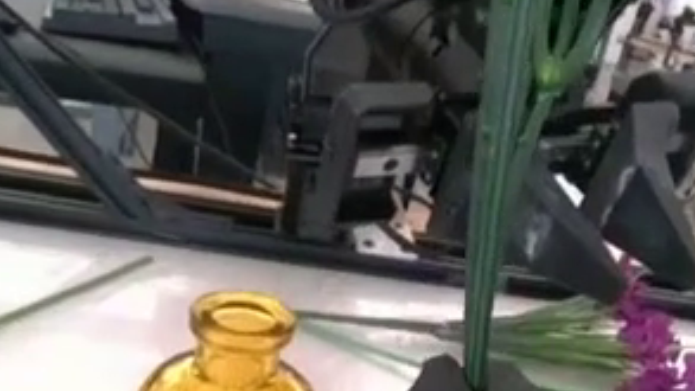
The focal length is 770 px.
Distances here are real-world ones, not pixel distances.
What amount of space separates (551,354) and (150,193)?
0.337 metres

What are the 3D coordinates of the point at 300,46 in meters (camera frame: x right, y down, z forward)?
(-0.053, -0.173, 0.924)

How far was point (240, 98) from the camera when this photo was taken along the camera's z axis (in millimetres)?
942

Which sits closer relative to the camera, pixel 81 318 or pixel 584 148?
pixel 584 148

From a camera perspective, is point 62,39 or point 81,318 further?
point 62,39

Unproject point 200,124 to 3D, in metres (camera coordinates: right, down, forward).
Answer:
(-0.172, -0.082, 0.933)

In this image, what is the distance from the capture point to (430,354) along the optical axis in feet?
1.655

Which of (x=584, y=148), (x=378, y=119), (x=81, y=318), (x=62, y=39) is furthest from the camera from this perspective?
(x=62, y=39)

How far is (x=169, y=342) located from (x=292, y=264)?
6.25 inches

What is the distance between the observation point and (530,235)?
29.1cm

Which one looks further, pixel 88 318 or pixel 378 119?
pixel 88 318

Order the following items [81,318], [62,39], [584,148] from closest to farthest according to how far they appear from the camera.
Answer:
1. [584,148]
2. [81,318]
3. [62,39]

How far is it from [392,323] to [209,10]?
515 mm

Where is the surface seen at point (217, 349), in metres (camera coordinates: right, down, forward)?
(-0.041, 0.050, 0.245)

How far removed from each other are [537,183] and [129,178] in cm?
36.8

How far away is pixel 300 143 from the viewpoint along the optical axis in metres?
0.596

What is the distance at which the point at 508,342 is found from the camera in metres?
0.531

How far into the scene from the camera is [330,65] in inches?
21.83

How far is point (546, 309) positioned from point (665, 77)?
26.7 centimetres

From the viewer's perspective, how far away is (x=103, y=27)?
944mm

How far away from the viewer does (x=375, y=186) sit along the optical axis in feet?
0.994

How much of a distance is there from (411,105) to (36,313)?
288 millimetres

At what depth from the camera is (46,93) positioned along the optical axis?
55.1 centimetres
